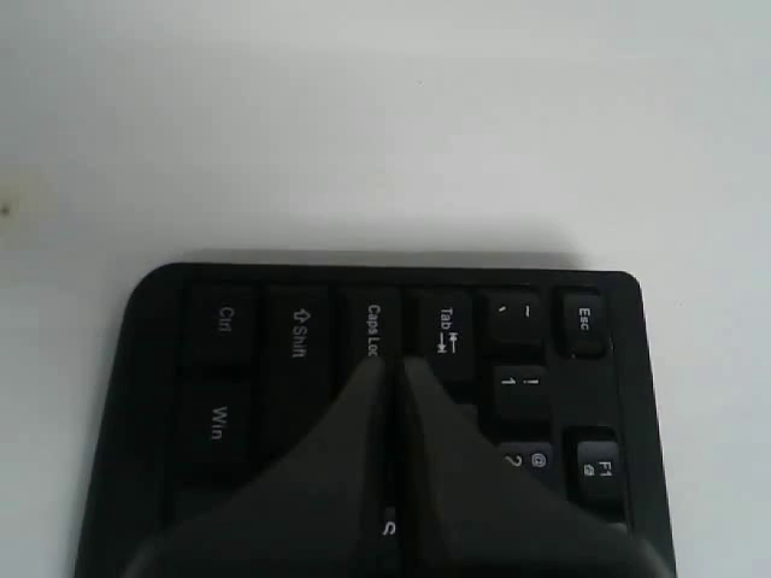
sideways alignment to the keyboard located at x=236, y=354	left 0.04 m
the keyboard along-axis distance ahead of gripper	0.03 m
